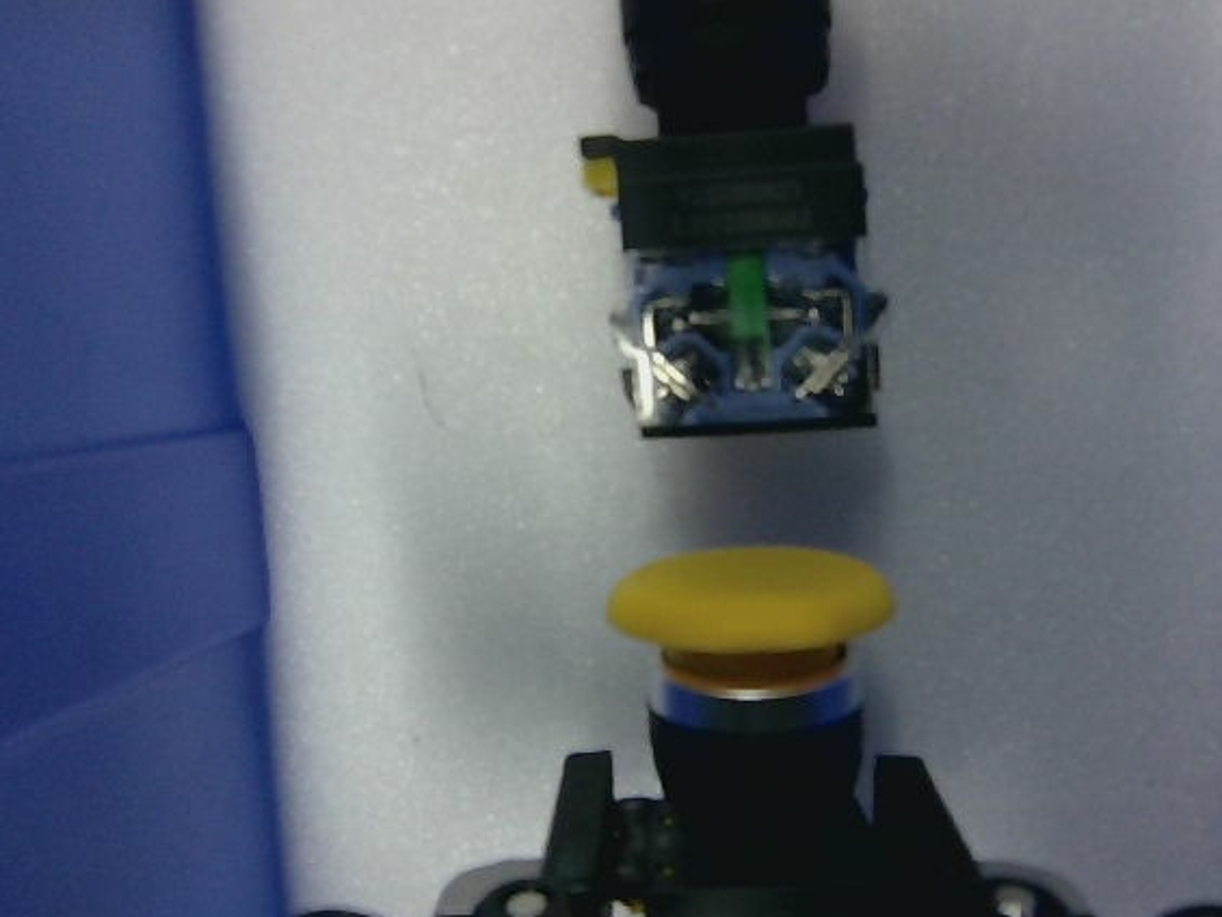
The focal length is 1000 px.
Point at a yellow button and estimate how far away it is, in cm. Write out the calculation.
Pixel: (725, 600)
Edges: (611, 600), (892, 600)
Size in pixels = 892 - 611 = 281 px
Actual size ~ 4.0 cm
Distance from the camera = focal length * actual size / size in pixels = 1000 * 4.0 / 281 = 14.2 cm
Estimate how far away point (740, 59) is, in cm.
13.3
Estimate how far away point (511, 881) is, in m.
0.115
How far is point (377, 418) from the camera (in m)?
0.168
